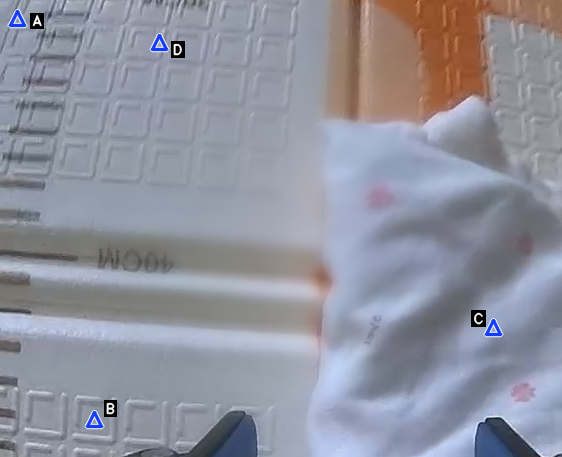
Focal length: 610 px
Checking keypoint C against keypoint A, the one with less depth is keypoint C.
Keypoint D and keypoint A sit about 6.6 centimeters from each other.
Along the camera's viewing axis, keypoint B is 18.7 centimeters out.
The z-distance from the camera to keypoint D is 23.5 centimeters.
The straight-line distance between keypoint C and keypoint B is 13.4 centimeters.
